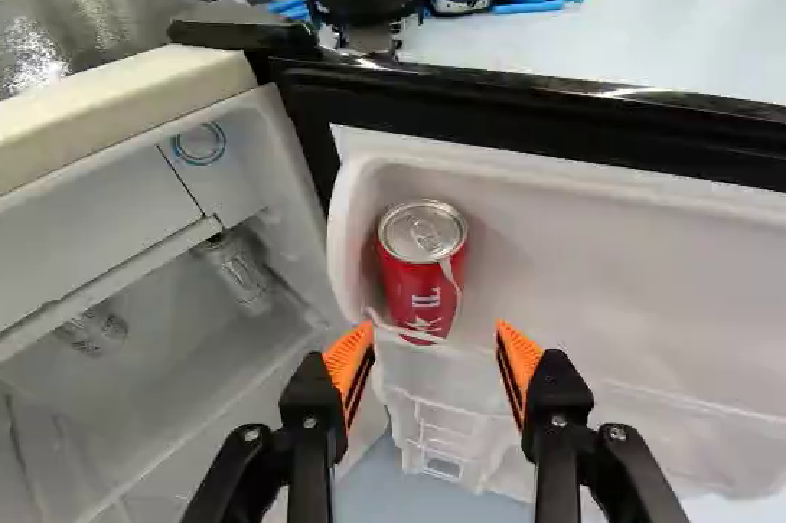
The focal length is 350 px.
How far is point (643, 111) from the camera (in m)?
0.158
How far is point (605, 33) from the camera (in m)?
2.417
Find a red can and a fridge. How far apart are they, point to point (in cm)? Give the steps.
Red can: at (420, 232), depth ≈ 20.8 cm
Fridge: at (682, 239), depth ≈ 19.8 cm
Gap in the image plane ≈ 15.1 cm
Depth gap = 20.8 − 19.8 = 1.0 cm
Straight-line distance = √(gap in the image plane² + depth gap²) = √(15.1² + 1.0²) = 15.1 cm
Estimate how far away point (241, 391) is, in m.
0.526
